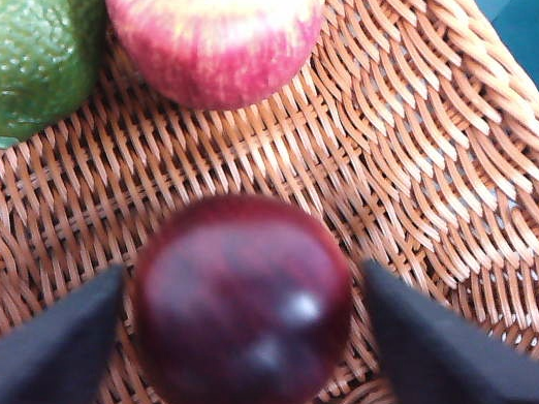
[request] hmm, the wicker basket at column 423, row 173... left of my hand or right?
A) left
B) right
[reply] B
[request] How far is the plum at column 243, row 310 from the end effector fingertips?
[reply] 1.6 centimeters
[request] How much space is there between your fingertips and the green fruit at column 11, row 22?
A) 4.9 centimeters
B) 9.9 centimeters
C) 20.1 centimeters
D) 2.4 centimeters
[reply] B
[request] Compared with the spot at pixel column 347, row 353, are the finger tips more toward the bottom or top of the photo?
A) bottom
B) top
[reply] B
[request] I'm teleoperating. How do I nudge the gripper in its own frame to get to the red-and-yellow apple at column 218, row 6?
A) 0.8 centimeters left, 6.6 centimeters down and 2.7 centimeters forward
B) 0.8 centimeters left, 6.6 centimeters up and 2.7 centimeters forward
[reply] B
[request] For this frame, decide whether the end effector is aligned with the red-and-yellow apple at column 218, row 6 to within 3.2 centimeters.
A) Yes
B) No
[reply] B
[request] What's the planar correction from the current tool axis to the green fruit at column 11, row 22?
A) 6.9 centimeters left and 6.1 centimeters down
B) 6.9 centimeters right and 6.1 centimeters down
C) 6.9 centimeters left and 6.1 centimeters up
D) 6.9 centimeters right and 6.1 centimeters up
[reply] C
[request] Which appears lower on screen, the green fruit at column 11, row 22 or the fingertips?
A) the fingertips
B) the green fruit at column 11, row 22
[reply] A
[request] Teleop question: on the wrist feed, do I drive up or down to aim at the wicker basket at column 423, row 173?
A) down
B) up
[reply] B
